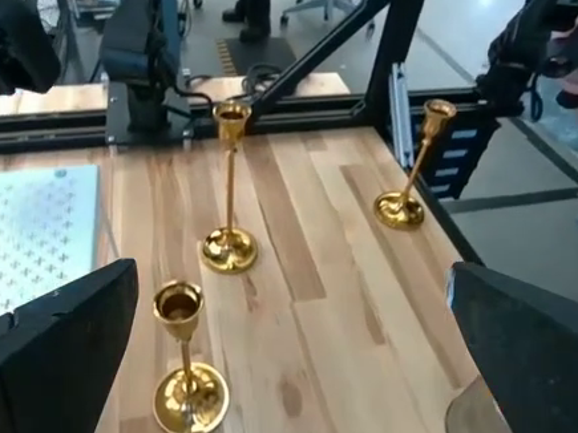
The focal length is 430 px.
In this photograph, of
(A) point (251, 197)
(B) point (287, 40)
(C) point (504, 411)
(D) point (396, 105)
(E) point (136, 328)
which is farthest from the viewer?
(B) point (287, 40)

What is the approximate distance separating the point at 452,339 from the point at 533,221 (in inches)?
68.77

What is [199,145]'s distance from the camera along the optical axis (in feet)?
2.15

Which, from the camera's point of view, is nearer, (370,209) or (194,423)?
(194,423)

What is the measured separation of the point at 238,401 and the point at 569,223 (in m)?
2.04

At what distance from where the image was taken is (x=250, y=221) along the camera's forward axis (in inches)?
21.82

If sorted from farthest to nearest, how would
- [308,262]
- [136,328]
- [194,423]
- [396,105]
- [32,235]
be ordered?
[396,105] > [308,262] > [136,328] > [194,423] > [32,235]

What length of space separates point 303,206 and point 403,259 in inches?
5.69

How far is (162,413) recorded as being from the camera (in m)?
0.37

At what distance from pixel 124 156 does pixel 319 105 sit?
335 mm

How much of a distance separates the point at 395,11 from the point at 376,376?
483 millimetres

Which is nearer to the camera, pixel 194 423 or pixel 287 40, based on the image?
pixel 194 423

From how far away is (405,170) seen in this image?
26.16 inches

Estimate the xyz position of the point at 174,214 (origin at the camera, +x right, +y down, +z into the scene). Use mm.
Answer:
(-148, -3, 546)

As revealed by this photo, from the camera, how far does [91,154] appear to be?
61.1cm

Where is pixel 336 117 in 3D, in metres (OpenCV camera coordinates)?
(0.078, -0.164, 0.720)

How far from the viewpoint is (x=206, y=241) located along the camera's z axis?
1.690 feet

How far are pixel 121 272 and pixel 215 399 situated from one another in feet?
1.08

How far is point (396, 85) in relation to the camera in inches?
26.45

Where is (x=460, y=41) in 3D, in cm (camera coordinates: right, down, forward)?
(115.5, -118.4, 298.3)

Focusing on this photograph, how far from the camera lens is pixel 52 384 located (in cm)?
6.8

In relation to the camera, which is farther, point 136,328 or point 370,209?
point 370,209

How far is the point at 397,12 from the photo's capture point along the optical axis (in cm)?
61.1
